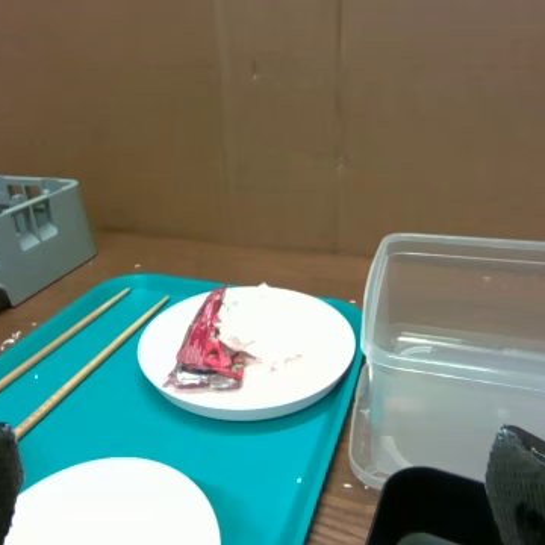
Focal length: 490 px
the large white plate at column 274, row 394 left or right of hand:
Right.
